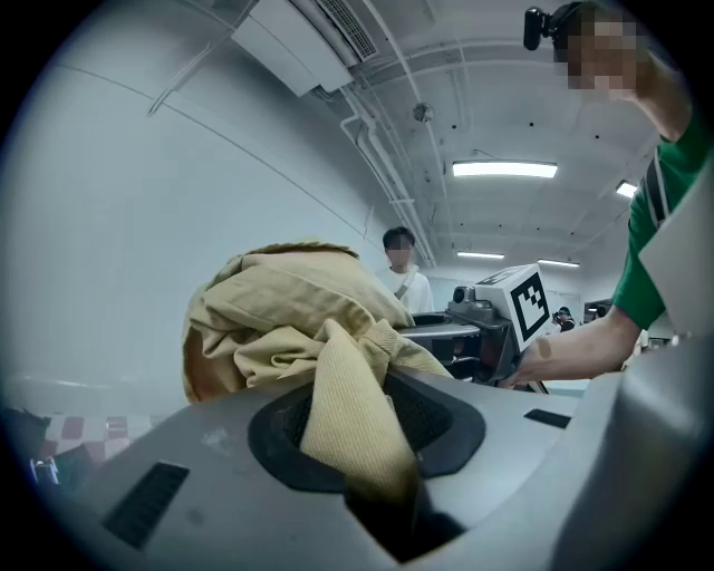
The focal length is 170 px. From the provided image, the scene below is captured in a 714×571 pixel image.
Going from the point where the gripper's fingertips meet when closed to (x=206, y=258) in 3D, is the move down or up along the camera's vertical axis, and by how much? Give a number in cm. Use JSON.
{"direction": "up", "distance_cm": 22.9}

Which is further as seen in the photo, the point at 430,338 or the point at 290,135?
the point at 290,135

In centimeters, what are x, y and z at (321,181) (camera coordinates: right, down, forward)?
(-42.1, -113.6, 165.9)

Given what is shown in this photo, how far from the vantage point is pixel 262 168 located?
1.098m

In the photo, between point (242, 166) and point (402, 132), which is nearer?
point (242, 166)

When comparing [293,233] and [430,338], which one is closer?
[430,338]

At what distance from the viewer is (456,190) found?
2.829 m

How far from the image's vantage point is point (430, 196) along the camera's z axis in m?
3.345

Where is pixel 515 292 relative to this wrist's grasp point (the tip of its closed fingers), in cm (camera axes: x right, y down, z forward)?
(13.8, -4.6, 1.5)

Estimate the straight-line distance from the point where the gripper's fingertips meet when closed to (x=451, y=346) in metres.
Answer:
0.079

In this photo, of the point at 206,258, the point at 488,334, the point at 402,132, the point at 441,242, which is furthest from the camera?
the point at 441,242

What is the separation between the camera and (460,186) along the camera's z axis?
2720mm

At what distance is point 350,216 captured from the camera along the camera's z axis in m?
2.169

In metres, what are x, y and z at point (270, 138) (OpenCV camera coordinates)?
(-0.766, -1.248, 1.072)

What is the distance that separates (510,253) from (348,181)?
5.059 m

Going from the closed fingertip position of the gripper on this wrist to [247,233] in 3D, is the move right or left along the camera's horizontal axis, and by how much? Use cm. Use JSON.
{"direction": "left", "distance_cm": 86.3}

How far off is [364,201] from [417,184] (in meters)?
1.096

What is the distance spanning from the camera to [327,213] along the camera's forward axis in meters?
1.802

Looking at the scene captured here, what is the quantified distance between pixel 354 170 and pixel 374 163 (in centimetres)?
52.8

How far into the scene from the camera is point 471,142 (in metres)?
1.691

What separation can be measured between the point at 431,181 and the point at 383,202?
108.4 centimetres

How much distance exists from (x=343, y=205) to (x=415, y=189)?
1.452m

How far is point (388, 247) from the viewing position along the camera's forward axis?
1101 millimetres

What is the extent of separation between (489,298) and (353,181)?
8.030ft

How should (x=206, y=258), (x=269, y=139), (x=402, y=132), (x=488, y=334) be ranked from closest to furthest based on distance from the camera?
(x=488, y=334), (x=206, y=258), (x=269, y=139), (x=402, y=132)

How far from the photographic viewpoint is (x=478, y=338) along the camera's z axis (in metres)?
0.145

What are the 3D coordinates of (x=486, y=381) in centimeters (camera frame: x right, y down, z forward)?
(12.6, 9.7, 13.1)
